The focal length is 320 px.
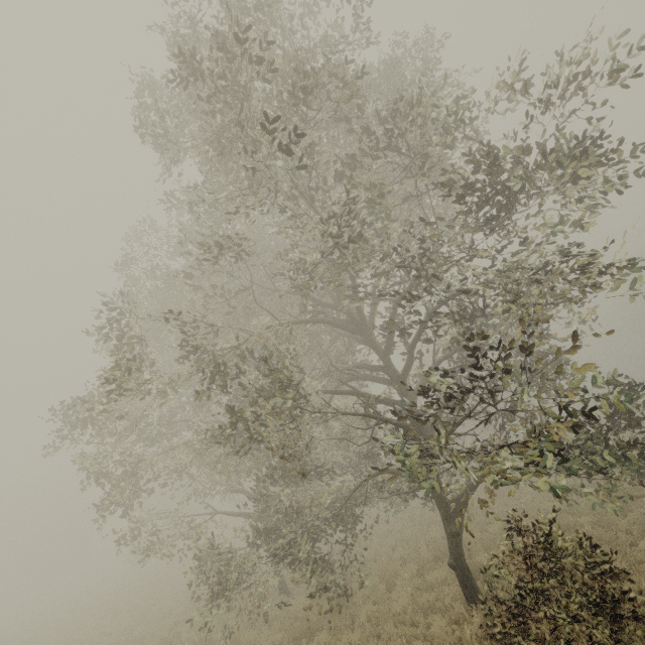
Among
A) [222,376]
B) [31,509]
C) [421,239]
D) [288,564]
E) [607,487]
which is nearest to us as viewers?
[421,239]

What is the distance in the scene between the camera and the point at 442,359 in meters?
10.4

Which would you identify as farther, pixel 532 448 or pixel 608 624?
pixel 608 624

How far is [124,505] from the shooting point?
40.1 feet

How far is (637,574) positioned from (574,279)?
766cm

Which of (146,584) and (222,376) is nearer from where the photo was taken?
(222,376)

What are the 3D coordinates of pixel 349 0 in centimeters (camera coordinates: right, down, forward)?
(58, -698, 699)

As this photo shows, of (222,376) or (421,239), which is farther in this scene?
(222,376)

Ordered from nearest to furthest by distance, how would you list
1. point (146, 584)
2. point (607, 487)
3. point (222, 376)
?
point (222, 376) → point (607, 487) → point (146, 584)

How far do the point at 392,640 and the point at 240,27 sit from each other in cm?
1288

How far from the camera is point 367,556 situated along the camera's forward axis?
1489cm

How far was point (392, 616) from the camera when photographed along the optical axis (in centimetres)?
866

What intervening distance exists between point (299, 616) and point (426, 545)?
19.5ft

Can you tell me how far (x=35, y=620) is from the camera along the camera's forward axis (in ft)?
89.0

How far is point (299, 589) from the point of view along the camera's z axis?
13.4 m

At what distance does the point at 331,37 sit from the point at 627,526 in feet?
51.7

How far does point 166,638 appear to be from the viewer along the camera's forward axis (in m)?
12.4

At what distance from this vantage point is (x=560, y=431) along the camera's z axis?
4344 millimetres
